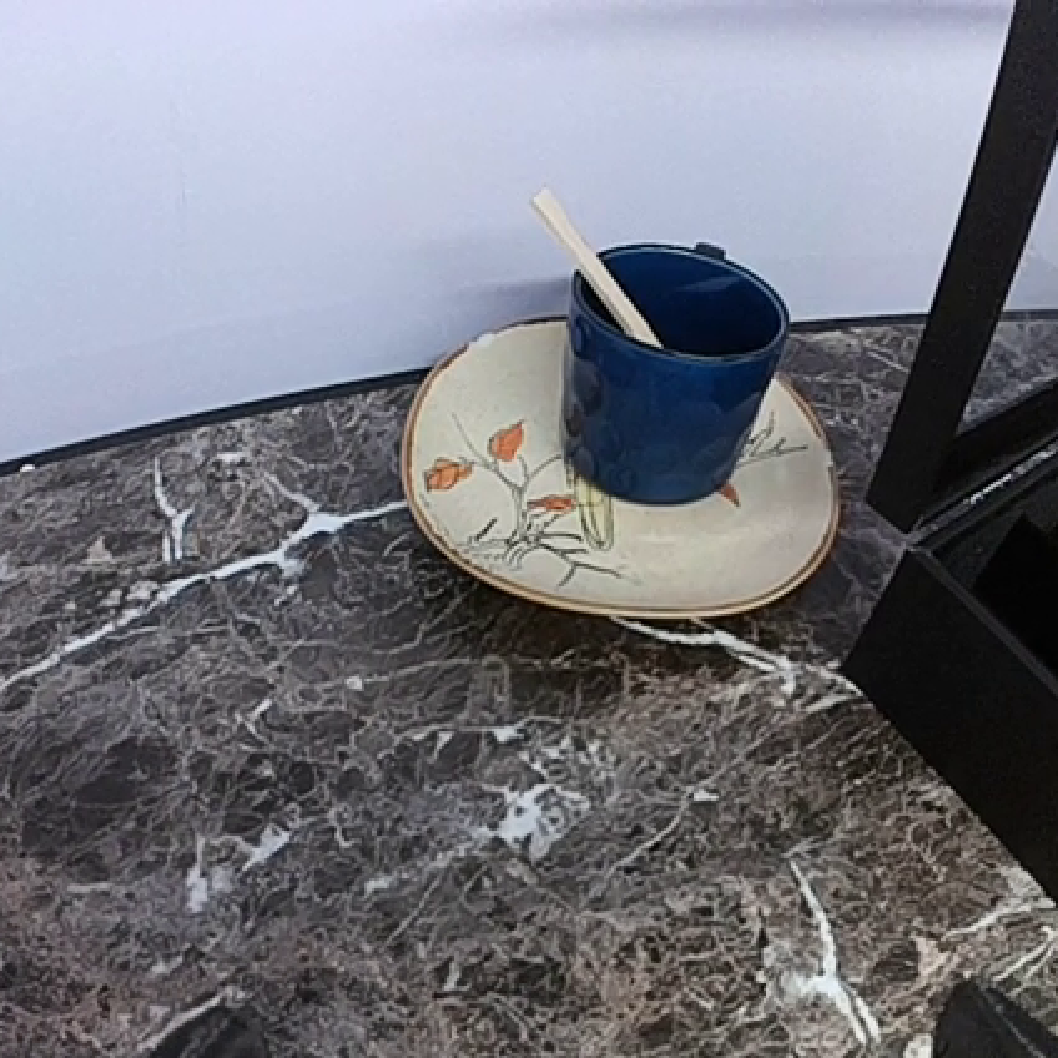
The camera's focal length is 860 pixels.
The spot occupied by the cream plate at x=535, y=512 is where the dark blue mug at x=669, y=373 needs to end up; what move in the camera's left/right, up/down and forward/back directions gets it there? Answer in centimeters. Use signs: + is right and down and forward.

[-5.3, 4.7, 5.8]

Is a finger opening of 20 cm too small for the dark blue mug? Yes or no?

no

